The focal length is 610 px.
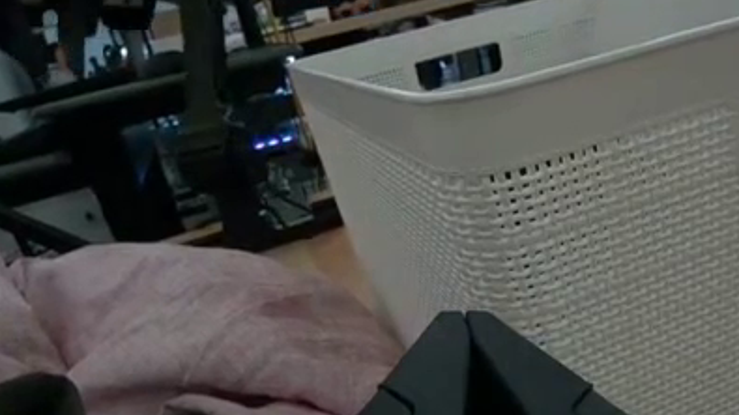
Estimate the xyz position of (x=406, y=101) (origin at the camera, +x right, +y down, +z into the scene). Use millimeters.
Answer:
(12, -34, 195)

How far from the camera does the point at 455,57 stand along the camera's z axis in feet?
1.72

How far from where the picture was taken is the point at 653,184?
0.18m

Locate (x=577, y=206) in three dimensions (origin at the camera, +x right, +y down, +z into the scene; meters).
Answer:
(0.064, 0.000, 0.182)

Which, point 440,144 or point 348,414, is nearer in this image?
point 440,144

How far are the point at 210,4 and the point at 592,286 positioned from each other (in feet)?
2.16

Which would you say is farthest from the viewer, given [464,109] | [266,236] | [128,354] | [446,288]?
[266,236]

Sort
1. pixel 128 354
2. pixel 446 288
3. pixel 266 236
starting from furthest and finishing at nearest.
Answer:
1. pixel 266 236
2. pixel 128 354
3. pixel 446 288

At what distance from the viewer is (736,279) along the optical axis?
0.21 m

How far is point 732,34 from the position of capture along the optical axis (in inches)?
6.92

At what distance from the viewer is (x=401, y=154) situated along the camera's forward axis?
0.23 meters

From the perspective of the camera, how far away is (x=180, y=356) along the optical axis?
0.34 meters

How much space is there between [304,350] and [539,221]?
192mm

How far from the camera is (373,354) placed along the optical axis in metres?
0.35

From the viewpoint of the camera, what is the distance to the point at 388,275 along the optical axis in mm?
352

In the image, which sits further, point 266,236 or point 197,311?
point 266,236

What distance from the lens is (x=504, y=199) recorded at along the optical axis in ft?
0.58

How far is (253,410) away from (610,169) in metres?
0.23

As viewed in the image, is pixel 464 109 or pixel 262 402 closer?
pixel 464 109

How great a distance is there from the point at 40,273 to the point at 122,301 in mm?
70

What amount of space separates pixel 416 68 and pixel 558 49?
5.02 inches

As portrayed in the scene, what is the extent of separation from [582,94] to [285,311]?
248 millimetres

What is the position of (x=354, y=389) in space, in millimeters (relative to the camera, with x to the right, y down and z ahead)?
(-8, 97, 319)
